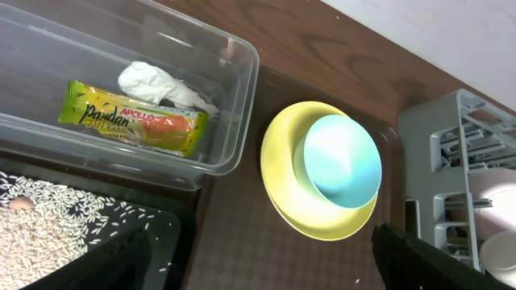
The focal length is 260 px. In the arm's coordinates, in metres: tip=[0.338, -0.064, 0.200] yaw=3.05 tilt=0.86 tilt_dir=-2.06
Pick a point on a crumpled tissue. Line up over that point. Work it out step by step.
Crumpled tissue: at (161, 84)
Going straight down, the gripper lands at: (179, 232)
Error right in the image ≈ -0.039 m
Error up in the image ≈ 0.148 m
Image right, in the arm's axes = (cos(yaw), sin(yaw)) = (cos(3.05), sin(3.05)) = (-0.996, 0.091)
Image up, in the arm's axes = (-sin(yaw), cos(yaw)) = (-0.091, -0.996)
Move = error right · image right + error up · image up = -0.039 · (-0.996, 0.091) + 0.148 · (-0.091, -0.996) = (0.025, -0.151) m
Target = tip + move = (0.338, -0.064) + (0.025, -0.151) = (0.363, -0.215) m
Length of the move = √(0.025² + (-0.151)²) = 0.153 m
Lined up before the move (within 0.02 m)? 0.153 ≥ 0.02, so no
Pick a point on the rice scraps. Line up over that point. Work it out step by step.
Rice scraps: at (40, 234)
Going straight down, the gripper lands at: (179, 232)
Error right in the image ≈ -0.118 m
Error up in the image ≈ -0.003 m
Image right, in the arm's axes = (cos(yaw), sin(yaw)) = (cos(3.05), sin(3.05)) = (-0.996, 0.091)
Image up, in the arm's axes = (-sin(yaw), cos(yaw)) = (-0.091, -0.996)
Move = error right · image right + error up · image up = -0.118 · (-0.996, 0.091) + (-0.003) · (-0.091, -0.996) = (0.118, -0.008) m
Target = tip + move = (0.338, -0.064) + (0.118, -0.008) = (0.456, -0.072) m
Length of the move = √(0.118² + (-0.008)²) = 0.118 m
Lined up before the move (within 0.02 m)? 0.118 ≥ 0.02, so no
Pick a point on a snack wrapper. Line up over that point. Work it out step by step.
Snack wrapper: at (132, 119)
Going straight down, the gripper lands at: (179, 232)
Error right in the image ≈ -0.061 m
Error up in the image ≈ 0.110 m
Image right, in the arm's axes = (cos(yaw), sin(yaw)) = (cos(3.05), sin(3.05)) = (-0.996, 0.091)
Image up, in the arm's axes = (-sin(yaw), cos(yaw)) = (-0.091, -0.996)
Move = error right · image right + error up · image up = -0.061 · (-0.996, 0.091) + 0.110 · (-0.091, -0.996) = (0.051, -0.115) m
Target = tip + move = (0.338, -0.064) + (0.051, -0.115) = (0.389, -0.179) m
Length of the move = √(0.051² + (-0.115)²) = 0.126 m
Lined up before the move (within 0.02 m)? 0.126 ≥ 0.02, so no
